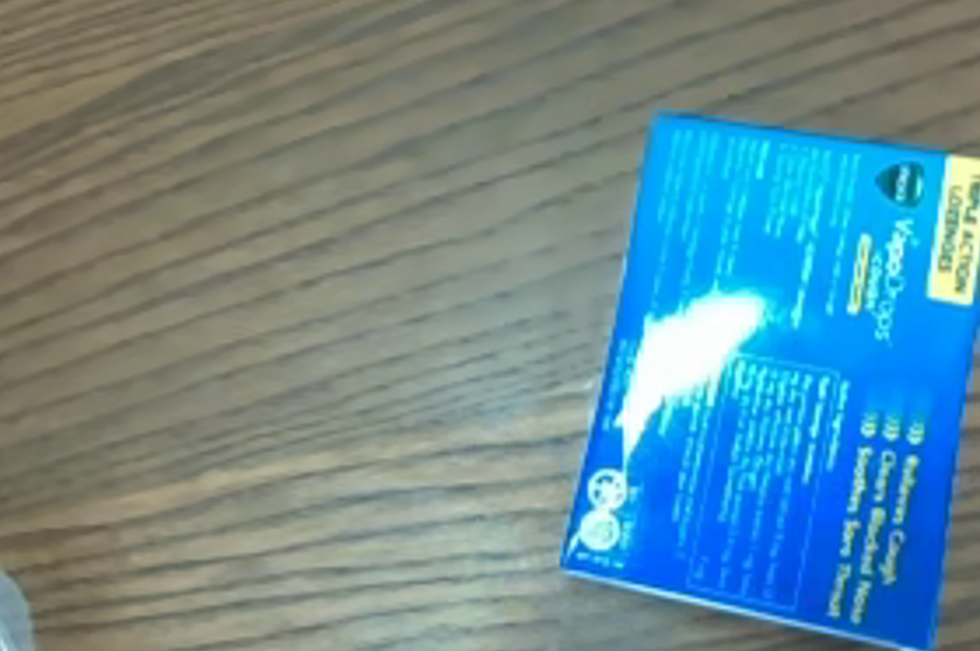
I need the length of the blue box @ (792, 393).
around 113 mm
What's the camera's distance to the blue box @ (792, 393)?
around 259 mm
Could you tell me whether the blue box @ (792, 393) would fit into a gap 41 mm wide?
no
